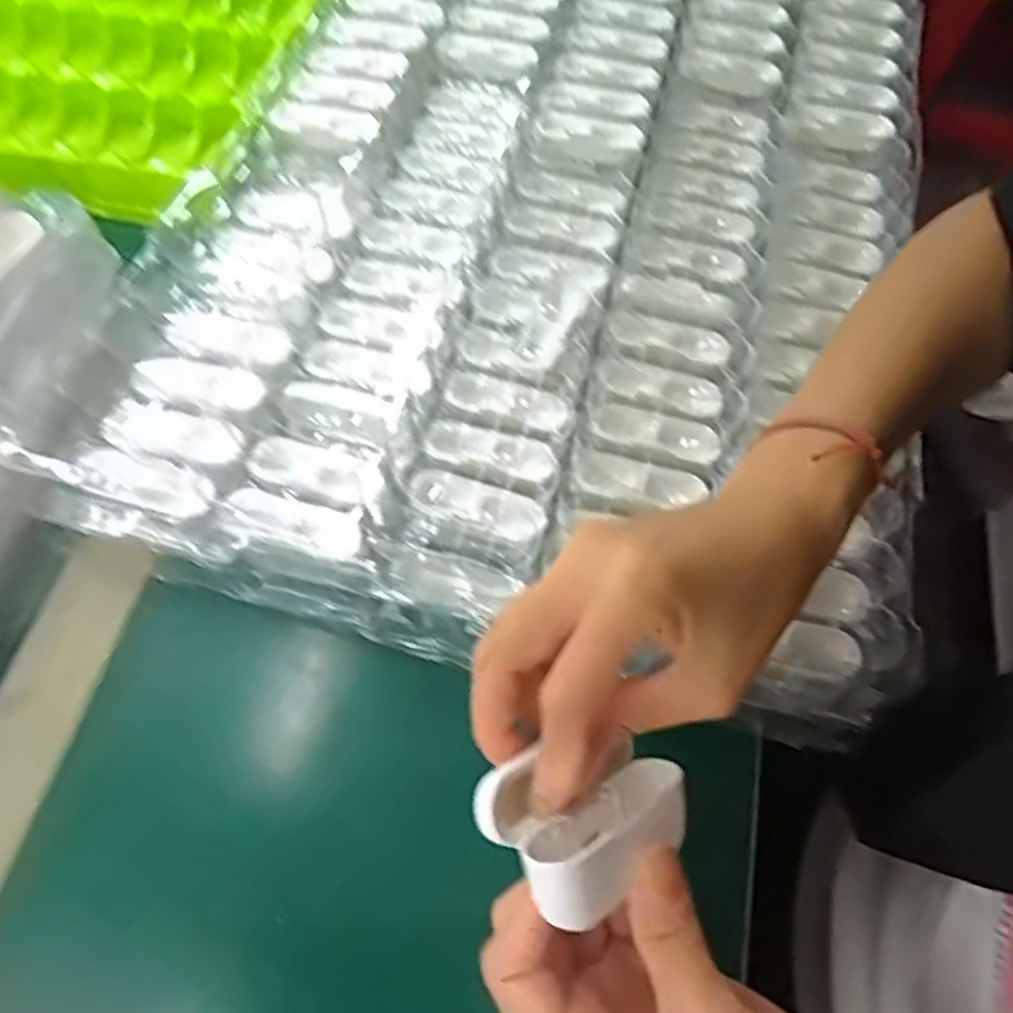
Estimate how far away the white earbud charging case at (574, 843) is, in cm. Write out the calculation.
Opposite edges: (473, 820), (685, 820)
Real span ≈ 6.8 cm
Apparent span = 685 − 473 = 212 px
Focal length ≈ 770 px
Depth = focal length × real span ÷ apparent span = 770 × 6.8 ÷ 212 = 24.7 cm
